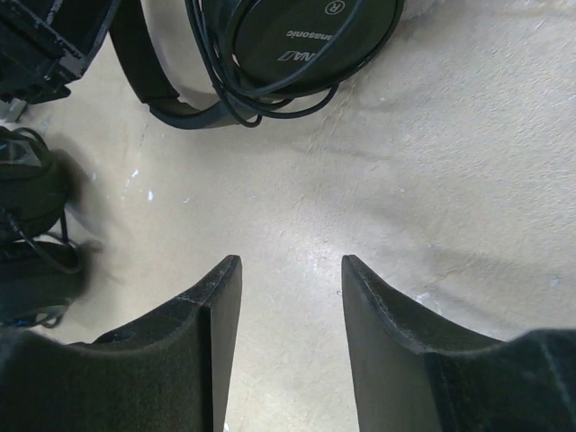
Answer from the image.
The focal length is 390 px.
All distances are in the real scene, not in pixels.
The distance from the spot at pixel column 171, row 243 to the spot at pixel column 48, row 251 is 4.3 in.
The distance from the spot at pixel column 510, row 293 to the spot at pixel column 446, row 315 is 1.1 in.
The distance from the spot at pixel column 55, row 323 to the spot at pixel column 514, row 176 is 16.3 in.
